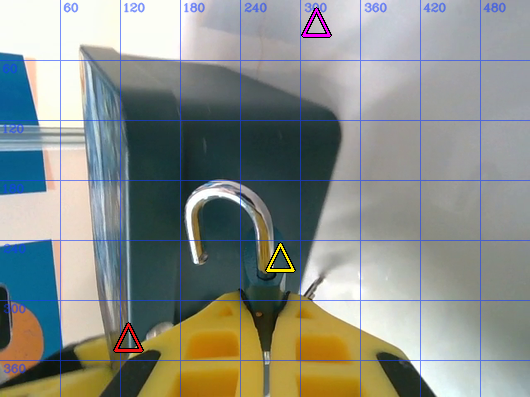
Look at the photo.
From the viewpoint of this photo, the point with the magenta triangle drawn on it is 12.3 centimeters away.
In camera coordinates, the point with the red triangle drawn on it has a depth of 11.0 centimeters.
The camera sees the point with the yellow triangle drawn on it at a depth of 8.4 centimeters.
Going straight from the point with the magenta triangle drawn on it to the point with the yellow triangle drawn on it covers 9.3 centimeters.
